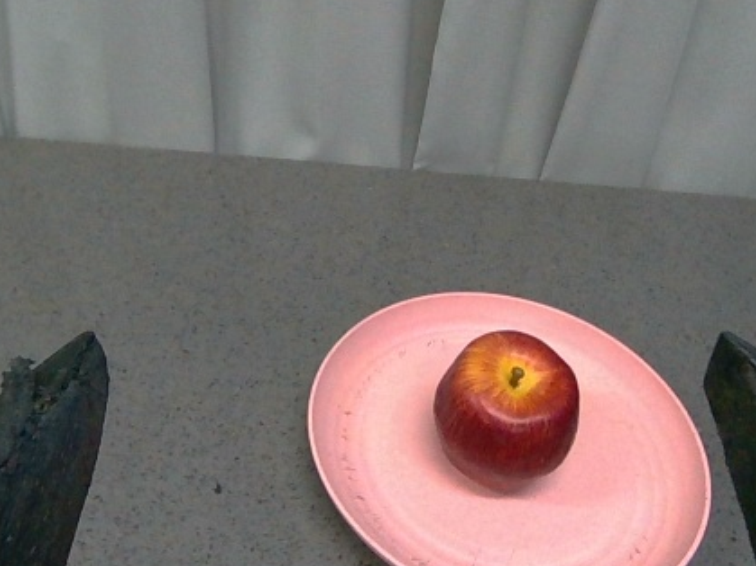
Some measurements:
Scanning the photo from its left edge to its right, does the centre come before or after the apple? before
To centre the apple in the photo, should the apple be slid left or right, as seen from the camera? left
